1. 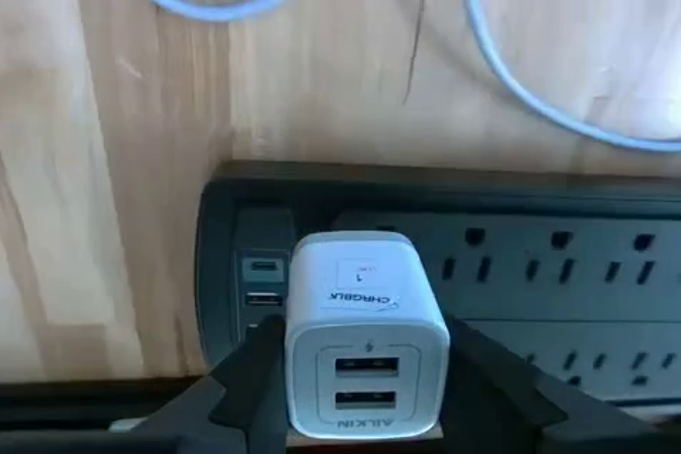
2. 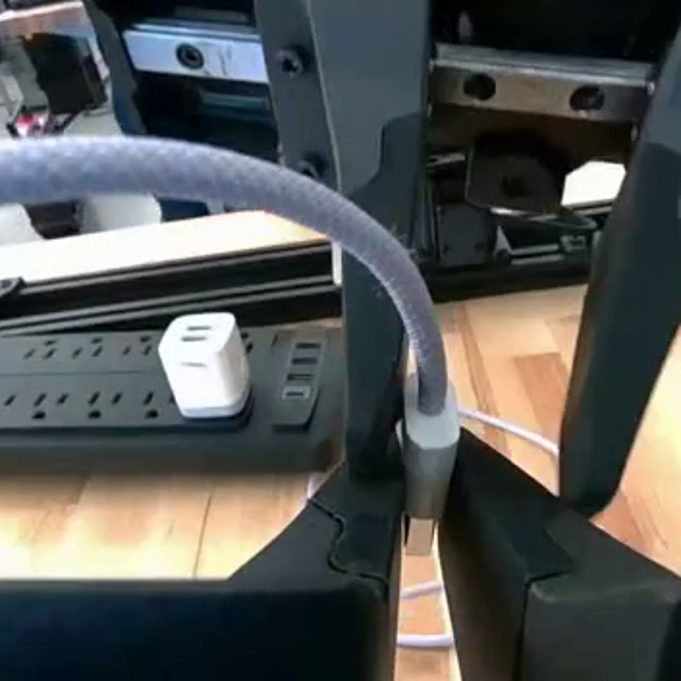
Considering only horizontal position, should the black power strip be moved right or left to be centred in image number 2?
Right
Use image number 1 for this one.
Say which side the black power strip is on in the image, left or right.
Right
